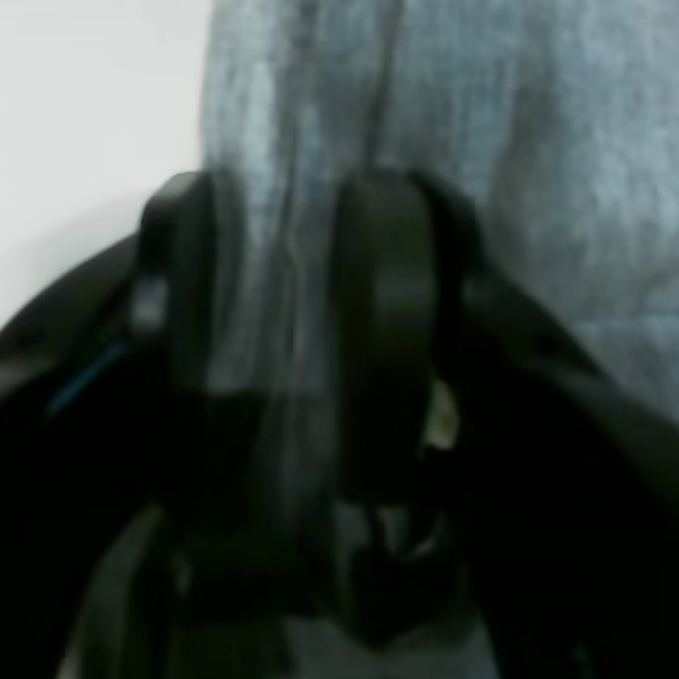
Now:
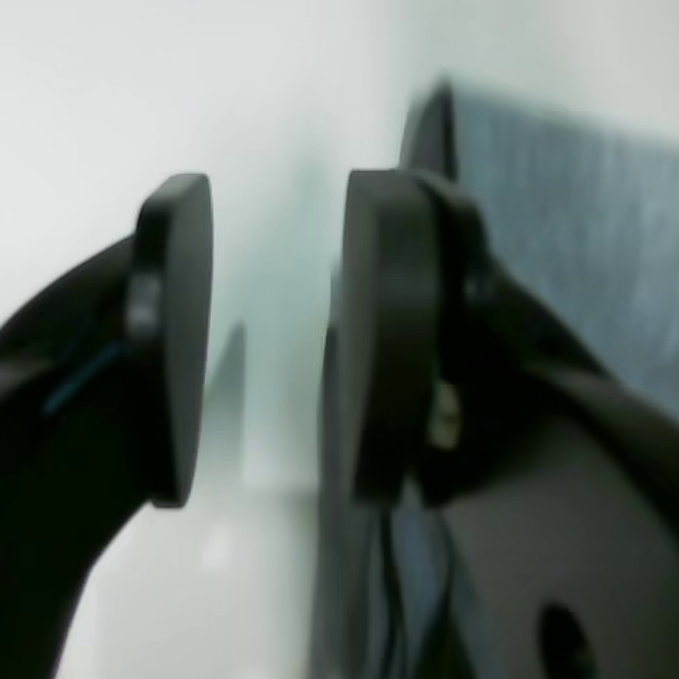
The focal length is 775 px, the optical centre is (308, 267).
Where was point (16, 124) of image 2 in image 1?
out of view
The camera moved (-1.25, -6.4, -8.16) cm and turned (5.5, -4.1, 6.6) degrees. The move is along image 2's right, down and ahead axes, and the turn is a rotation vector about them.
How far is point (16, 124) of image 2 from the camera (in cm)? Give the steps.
In image 1: out of view, so can't triangulate
Estimated depth ≈ 18.9 cm
